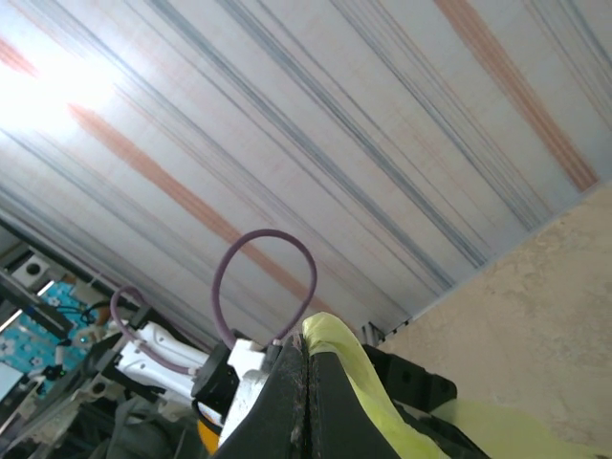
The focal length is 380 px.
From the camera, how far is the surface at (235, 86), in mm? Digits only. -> 603
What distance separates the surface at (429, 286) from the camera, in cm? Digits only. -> 75.9
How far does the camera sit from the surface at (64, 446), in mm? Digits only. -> 2811
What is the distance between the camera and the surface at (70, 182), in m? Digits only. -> 0.686
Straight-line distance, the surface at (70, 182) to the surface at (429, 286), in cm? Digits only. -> 71.6
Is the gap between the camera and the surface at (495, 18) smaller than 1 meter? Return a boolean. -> true
